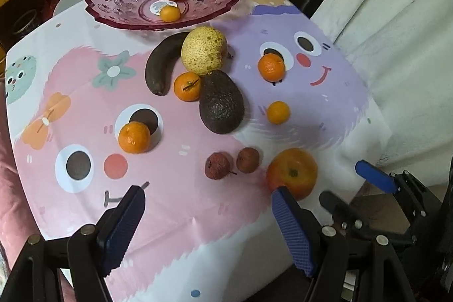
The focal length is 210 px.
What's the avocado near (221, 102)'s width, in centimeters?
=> 5.5cm.
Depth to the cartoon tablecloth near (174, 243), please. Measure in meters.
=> 0.229m.
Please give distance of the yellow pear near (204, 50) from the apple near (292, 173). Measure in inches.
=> 7.3in.
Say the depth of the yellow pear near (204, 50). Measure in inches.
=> 9.5in.
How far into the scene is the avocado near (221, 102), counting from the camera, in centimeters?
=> 23.4cm.
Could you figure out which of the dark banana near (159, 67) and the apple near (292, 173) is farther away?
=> The dark banana.
